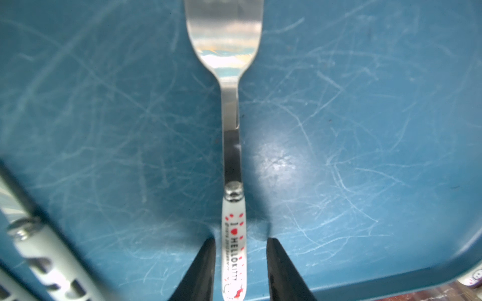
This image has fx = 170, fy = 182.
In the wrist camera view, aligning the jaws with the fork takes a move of 1cm left and 10cm up.
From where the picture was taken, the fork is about 5cm away.
